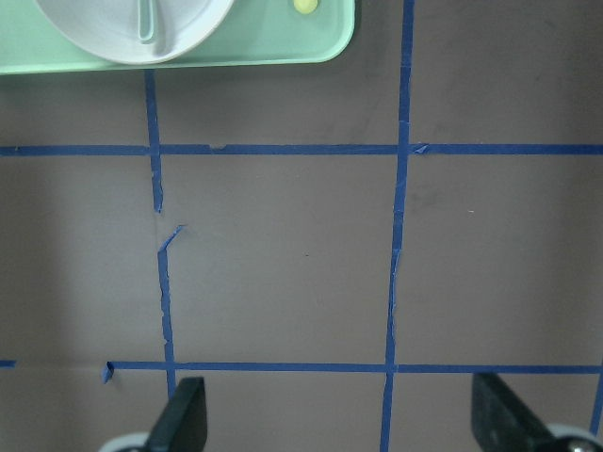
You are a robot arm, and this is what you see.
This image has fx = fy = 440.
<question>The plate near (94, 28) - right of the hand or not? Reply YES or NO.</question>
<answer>NO</answer>
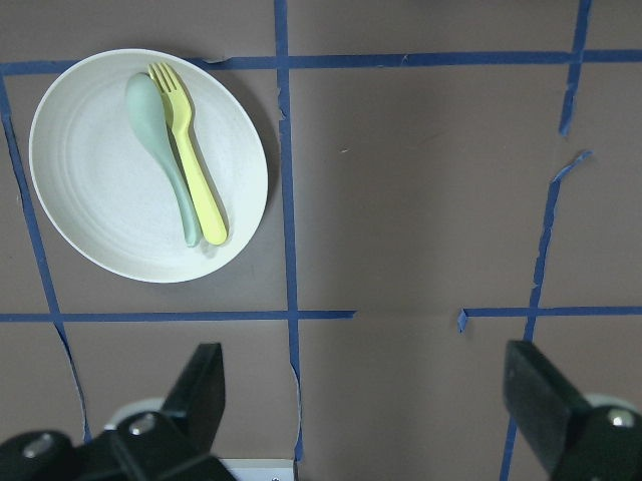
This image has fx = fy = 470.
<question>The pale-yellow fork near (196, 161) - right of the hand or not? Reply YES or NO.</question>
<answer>NO</answer>
